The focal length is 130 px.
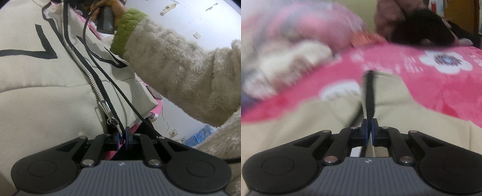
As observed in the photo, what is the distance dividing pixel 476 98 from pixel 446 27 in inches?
14.98

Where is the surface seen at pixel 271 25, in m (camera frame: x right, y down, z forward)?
(-0.551, -0.420, 0.536)

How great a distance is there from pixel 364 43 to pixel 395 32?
185 mm

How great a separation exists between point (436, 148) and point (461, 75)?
0.395 meters

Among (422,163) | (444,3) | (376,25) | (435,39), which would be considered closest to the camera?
(422,163)

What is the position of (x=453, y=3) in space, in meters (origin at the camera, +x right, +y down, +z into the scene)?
(1.443, -1.509, 1.222)

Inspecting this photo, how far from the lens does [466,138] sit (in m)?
0.132

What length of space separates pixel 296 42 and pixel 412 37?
0.589 m

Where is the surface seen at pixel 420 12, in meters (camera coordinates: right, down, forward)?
(0.261, -0.384, 0.440)

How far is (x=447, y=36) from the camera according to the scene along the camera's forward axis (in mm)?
451

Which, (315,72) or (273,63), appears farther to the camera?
(315,72)

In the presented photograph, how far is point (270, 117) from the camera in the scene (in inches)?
12.89

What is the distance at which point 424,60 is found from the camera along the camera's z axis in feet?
1.427

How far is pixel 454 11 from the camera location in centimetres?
130.8

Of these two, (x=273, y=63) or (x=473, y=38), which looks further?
(x=473, y=38)

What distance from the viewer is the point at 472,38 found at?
553 mm

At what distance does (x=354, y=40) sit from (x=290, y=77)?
0.440 meters

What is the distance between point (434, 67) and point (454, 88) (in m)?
0.129

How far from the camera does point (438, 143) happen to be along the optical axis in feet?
0.219

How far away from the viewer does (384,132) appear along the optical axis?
0.313ft

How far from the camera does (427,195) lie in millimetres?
33

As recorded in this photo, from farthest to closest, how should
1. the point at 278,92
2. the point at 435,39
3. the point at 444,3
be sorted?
the point at 444,3 > the point at 435,39 > the point at 278,92

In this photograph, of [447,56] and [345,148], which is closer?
[345,148]
